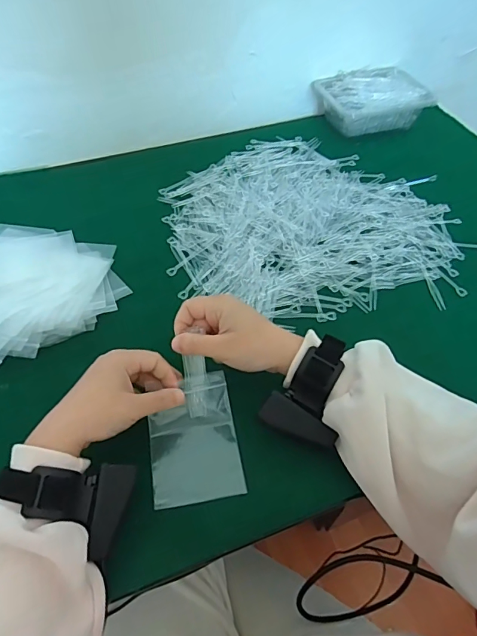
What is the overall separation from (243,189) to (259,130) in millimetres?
188

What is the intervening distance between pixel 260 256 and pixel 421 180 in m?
0.280

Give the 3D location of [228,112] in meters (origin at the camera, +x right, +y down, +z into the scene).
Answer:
(-0.018, -0.346, 0.730)

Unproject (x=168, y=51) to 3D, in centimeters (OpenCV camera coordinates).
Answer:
(-10.6, -40.2, 65.2)

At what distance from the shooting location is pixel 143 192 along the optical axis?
64.5 centimetres

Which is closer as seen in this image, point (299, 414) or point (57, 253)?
point (299, 414)

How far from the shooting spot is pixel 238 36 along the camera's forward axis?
651mm

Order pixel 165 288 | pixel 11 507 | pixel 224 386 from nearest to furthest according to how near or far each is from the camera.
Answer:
1. pixel 11 507
2. pixel 224 386
3. pixel 165 288

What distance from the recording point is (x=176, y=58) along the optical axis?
0.660 m

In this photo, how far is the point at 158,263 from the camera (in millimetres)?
553

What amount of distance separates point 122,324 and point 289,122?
49.3 cm

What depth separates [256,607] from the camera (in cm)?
49.1

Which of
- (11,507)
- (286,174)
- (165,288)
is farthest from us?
(286,174)

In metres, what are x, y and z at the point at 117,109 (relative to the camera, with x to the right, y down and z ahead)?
(-0.192, -0.331, 0.688)

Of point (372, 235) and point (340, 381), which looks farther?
point (372, 235)

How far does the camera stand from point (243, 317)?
39.9 cm

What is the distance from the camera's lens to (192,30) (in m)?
0.639

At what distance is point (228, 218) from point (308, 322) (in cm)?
19.2

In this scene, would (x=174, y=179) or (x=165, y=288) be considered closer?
(x=165, y=288)

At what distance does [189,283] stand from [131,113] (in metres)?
0.348

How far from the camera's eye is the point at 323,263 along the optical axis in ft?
1.779

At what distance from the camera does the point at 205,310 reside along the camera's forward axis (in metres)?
0.411

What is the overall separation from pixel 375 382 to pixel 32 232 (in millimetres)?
476
